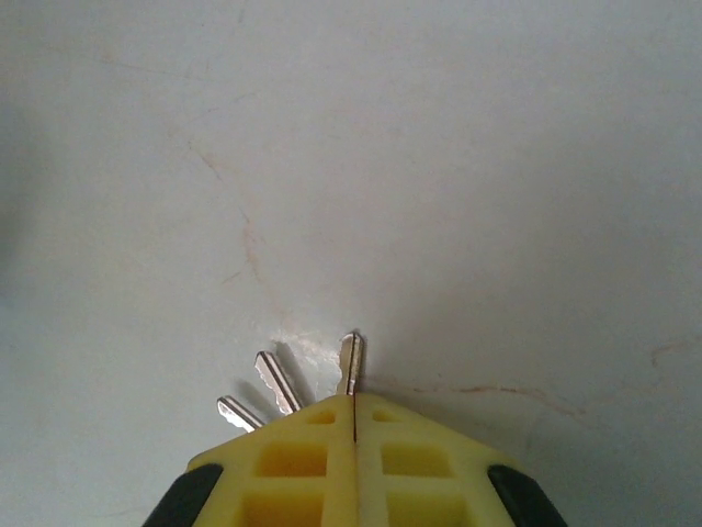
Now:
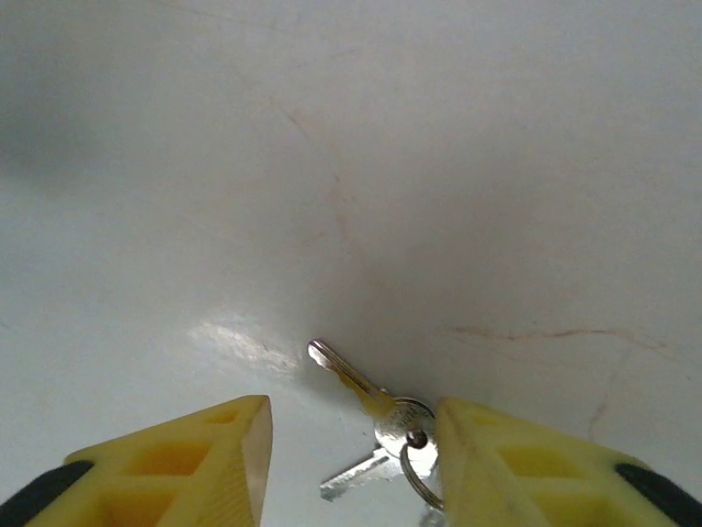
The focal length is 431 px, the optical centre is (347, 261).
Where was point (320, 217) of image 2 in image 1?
[236, 258]
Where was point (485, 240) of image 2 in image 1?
[385, 285]
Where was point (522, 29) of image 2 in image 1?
[408, 61]
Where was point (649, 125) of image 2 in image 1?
[548, 160]
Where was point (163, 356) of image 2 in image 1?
[119, 384]
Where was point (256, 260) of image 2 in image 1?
[185, 298]
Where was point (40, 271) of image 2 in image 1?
[27, 301]
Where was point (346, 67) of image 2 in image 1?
[249, 110]
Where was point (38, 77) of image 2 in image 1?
[19, 130]
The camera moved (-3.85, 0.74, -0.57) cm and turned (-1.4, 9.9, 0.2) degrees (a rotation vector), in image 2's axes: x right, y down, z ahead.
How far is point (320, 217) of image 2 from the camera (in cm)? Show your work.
In image 1: (236, 258)
Lens distortion: small
Without the rotation = (236, 258) rotated by (1.4, -9.9, -0.2) degrees = (152, 247)
Shift in x = 152 - 320 = -168 px
Pixels from centre = 152 - 347 = -195 px
Depth = (focal length · move right - pixels from centre · move ahead) / shift = (431 · (-3.85) - (-195) · (-0.57)) / (-168) = (-1659.35 - 111.15) / (-168) = -1770.5 / (-168) = 10.5 cm
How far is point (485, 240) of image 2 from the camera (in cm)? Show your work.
In image 1: (385, 285)
Lens distortion: small
Without the rotation = (385, 285) rotated by (1.4, -9.9, -0.2) degrees = (310, 274)
Shift in x = 310 - 485 = -175 px
Pixels from centre = 310 - 347 = -37 px
Depth = (focal length · move right - pixels from centre · move ahead) / shift = (431 · (-3.85) - (-37) · (-0.57)) / (-175) = (-1659.35 - 21.09) / (-175) = -1680.44 / (-175) = 9.6 cm
